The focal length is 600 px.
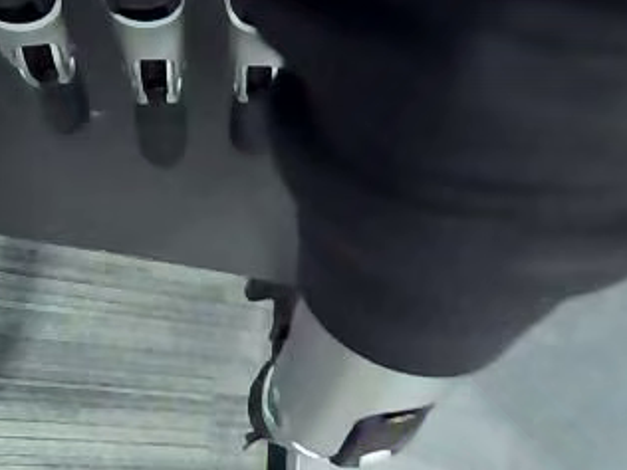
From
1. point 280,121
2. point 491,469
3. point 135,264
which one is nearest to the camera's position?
point 280,121

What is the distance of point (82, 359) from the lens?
2.032 ft

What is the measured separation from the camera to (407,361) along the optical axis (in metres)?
0.09

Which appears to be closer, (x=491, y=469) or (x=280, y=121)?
(x=280, y=121)

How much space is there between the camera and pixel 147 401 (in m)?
0.65

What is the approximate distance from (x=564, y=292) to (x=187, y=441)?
66.2cm

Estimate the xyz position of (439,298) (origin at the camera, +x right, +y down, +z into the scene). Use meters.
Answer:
(0.015, 0.008, 0.074)

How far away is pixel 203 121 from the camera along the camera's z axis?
0.22m

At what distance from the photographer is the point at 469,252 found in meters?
0.07

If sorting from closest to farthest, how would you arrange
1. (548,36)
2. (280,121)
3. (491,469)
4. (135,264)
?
(548,36) → (280,121) → (491,469) → (135,264)

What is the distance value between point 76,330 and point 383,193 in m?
0.62

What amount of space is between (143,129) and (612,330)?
340 millimetres

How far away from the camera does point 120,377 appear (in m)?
0.64

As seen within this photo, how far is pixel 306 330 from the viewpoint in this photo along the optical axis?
98mm

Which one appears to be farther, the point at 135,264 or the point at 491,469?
the point at 135,264

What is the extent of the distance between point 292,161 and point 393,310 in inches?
0.98

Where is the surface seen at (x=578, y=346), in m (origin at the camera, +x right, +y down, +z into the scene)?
(0.174, 0.074, 0.423)

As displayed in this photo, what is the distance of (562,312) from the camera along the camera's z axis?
437 millimetres

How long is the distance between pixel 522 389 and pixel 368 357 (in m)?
0.40

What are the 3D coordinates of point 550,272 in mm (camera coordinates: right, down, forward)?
(25, 4, 67)

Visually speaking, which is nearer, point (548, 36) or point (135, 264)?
point (548, 36)

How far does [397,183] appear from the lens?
0.06 m

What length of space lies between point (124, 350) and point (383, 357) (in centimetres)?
60.7
